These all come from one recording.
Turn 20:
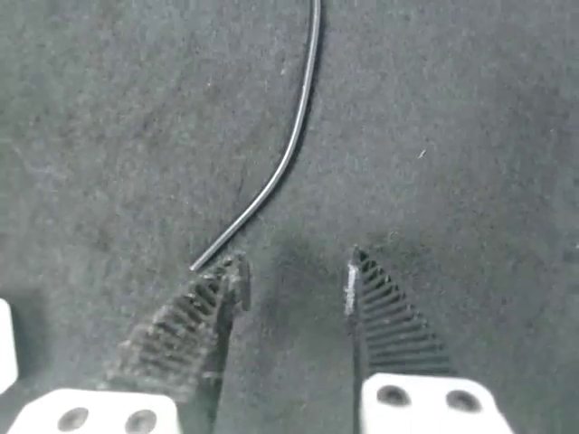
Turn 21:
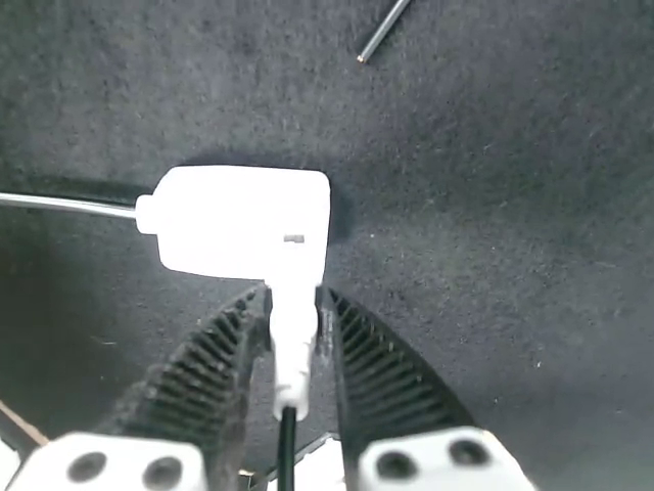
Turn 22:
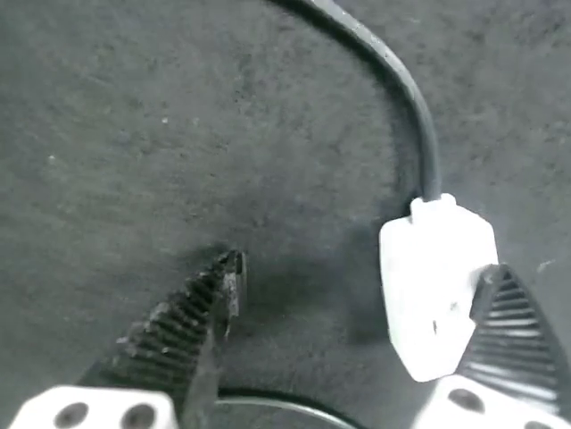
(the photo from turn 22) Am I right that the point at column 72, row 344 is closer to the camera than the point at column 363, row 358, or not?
yes
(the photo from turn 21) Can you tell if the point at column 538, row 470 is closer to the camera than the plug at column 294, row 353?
no
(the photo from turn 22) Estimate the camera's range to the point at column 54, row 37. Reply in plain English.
9.5 cm, roughly.
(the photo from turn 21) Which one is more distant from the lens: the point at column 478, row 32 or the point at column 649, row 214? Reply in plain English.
The point at column 649, row 214 is farther.
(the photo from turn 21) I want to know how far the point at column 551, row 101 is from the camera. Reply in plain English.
12.6 cm.
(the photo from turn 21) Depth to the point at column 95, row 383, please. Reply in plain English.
19.5 cm from the camera.
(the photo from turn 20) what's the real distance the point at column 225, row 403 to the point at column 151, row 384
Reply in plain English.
They're about 7.0 cm apart.
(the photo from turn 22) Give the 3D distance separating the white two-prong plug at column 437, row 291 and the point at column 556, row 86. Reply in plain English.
It comes to 6.9 cm.
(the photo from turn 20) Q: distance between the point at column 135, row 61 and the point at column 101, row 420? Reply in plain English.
Roughly 11.0 cm.
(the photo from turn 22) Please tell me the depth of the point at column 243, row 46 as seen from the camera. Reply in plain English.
Roughly 10.2 cm from the viewpoint.
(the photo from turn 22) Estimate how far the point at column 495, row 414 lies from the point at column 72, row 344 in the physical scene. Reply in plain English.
I get 12.2 cm.
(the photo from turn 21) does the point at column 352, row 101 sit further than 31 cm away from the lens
no
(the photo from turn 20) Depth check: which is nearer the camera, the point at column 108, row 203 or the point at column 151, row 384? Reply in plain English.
The point at column 151, row 384 is closer.
